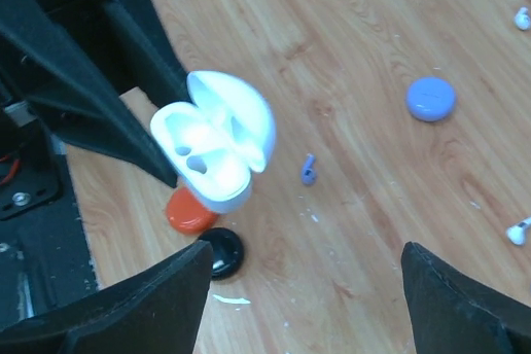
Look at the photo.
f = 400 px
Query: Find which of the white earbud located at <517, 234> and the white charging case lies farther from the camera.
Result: The white earbud.
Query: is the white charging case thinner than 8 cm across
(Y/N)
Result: Y.
